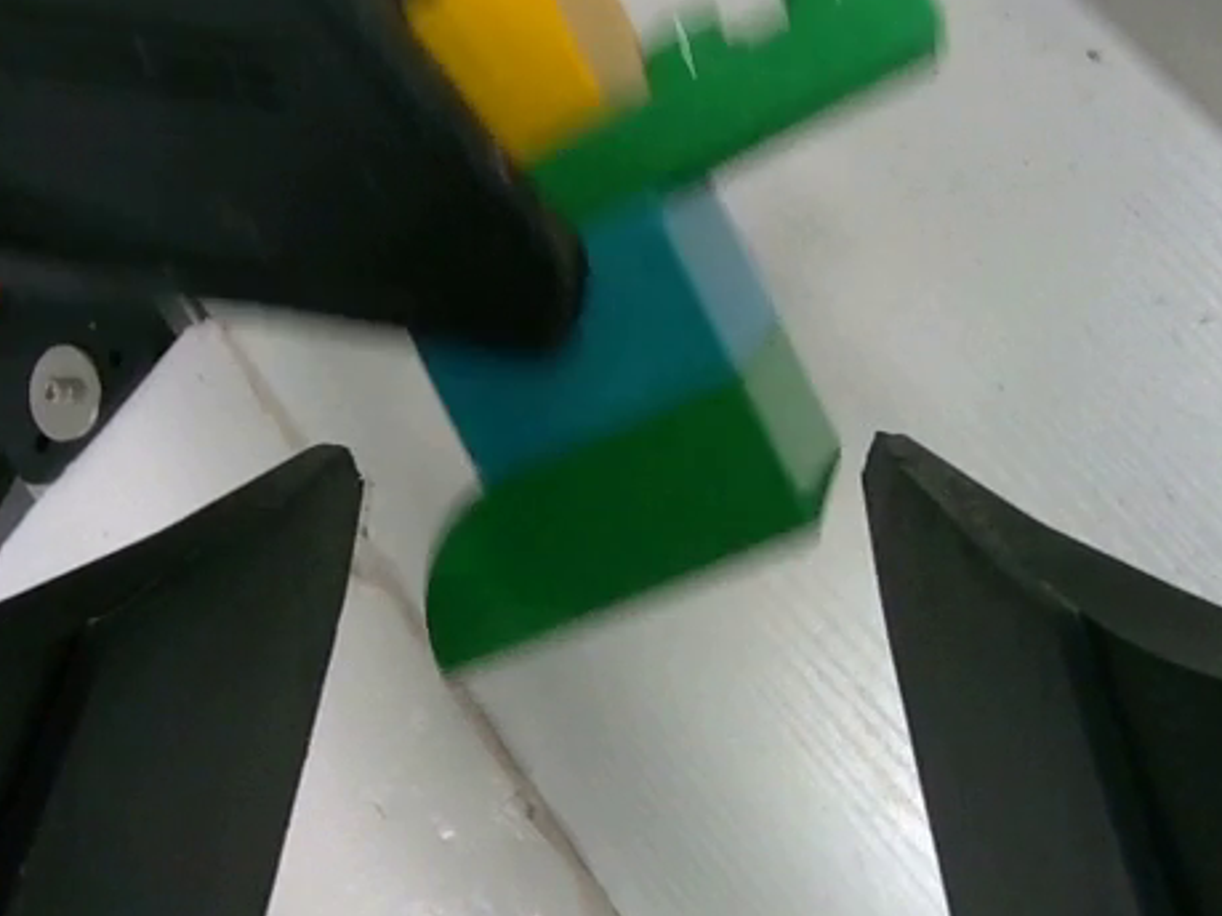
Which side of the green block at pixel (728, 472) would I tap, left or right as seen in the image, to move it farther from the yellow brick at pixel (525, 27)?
left
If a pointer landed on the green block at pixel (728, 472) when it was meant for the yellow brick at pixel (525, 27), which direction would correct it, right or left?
left
